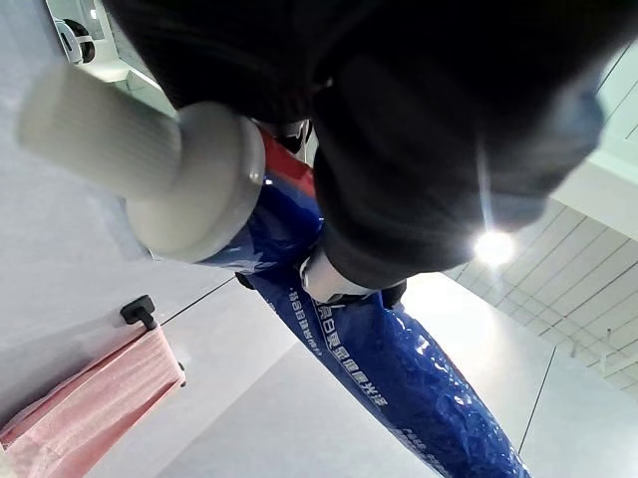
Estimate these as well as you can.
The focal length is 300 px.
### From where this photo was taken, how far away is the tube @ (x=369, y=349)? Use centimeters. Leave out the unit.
10.6

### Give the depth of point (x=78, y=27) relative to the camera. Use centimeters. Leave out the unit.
30.7

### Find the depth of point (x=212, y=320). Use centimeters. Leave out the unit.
71.3

